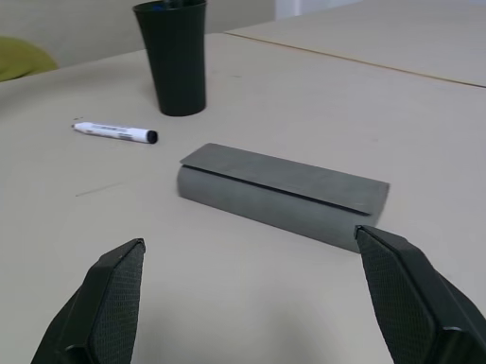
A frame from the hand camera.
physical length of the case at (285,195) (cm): 14.5
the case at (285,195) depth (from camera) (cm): 24.5
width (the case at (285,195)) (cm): 5.0
